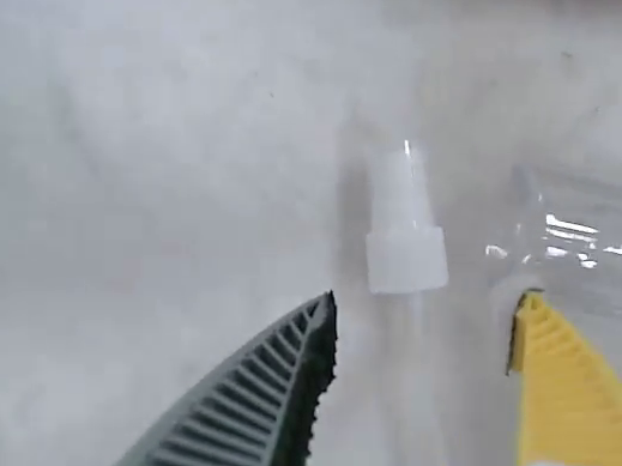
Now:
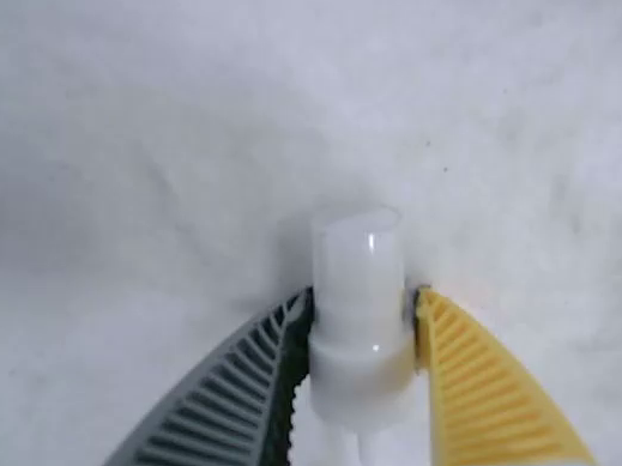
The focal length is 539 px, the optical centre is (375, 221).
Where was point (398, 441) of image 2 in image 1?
hidden
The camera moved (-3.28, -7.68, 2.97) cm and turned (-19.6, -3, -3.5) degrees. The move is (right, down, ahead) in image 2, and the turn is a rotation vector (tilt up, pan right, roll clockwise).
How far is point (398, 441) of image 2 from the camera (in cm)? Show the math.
Same point in image 1: hidden, so can't triangulate
Depth by eye ≈ 14.7 cm
